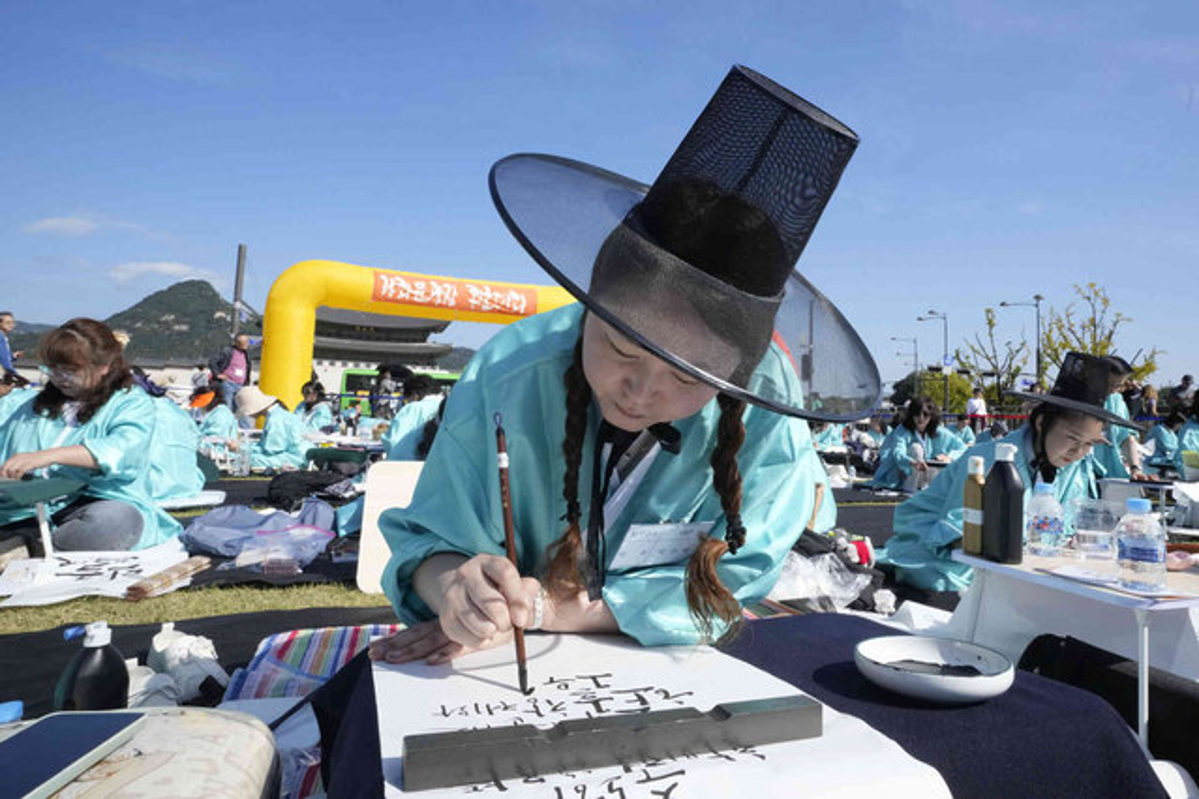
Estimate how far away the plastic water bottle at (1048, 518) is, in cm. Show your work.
Edge pixels: (1045, 482), (1045, 555)
Real span ≈ 22.5 cm
Apparent span = 555 - 482 = 73 px
Focal length ≈ 760 px
Distance = focal length · real span / apparent span = 760 · 22.5 / 73 = 234.2 cm
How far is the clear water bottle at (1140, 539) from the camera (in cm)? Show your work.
Edge pixels: (1138, 498), (1143, 592)
Real span ≈ 22.5 cm
Apparent span = √((1143 - 1138)² + (592 - 498)²) = 94 px
Distance = focal length · real span / apparent span = 760 · 22.5 / 94 = 181.9 cm
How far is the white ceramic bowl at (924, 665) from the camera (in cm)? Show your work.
Edge pixels: (853, 658), (1014, 680)
Real span ≈ 23.9 cm
Apparent span = √((1014 - 853)² + (680 - 658)²) = 162 px
Distance = focal length · real span / apparent span = 760 · 23.9 / 162 = 112.1 cm
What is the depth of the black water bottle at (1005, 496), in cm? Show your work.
Edge pixels: (1004, 442), (1002, 563)
Real span ≈ 32.6 cm
Apparent span = √((1004 - 1002)² + (563 - 442)²) = 121 px
Distance = focal length · real span / apparent span = 760 · 32.6 / 121 = 204.8 cm
